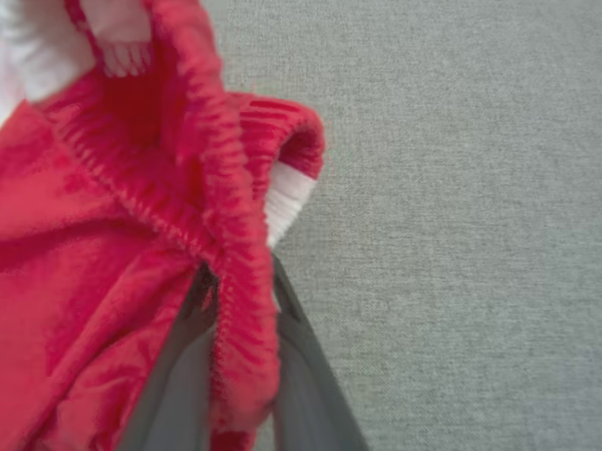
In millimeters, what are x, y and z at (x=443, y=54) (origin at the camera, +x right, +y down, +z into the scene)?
(70, -85, 211)

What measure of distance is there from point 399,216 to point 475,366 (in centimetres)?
5.9

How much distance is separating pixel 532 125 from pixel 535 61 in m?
0.046

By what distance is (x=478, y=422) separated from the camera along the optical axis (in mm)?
136

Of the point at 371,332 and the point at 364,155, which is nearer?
the point at 371,332

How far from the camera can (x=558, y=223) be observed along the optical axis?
0.174 metres

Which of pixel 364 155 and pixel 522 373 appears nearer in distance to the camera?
pixel 522 373

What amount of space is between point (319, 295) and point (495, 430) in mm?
69

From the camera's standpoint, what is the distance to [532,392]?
143 millimetres

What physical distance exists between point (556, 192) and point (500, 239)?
3.7 cm

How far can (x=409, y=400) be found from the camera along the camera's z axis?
136 mm

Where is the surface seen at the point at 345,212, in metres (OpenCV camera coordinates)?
(0.017, -0.005, 0.162)

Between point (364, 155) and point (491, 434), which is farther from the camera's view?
point (364, 155)

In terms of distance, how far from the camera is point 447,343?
14.5 centimetres

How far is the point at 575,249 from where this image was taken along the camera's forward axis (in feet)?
0.557

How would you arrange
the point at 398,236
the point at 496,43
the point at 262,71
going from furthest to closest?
the point at 496,43, the point at 262,71, the point at 398,236

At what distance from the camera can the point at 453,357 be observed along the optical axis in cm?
14.4

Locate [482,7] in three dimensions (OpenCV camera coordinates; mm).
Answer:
(99, -120, 235)

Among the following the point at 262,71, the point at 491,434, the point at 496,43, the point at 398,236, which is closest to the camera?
the point at 491,434

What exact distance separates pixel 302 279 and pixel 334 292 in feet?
0.040

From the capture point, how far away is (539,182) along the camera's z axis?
18.2 cm

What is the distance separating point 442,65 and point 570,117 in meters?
0.062

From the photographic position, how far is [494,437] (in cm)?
13.5
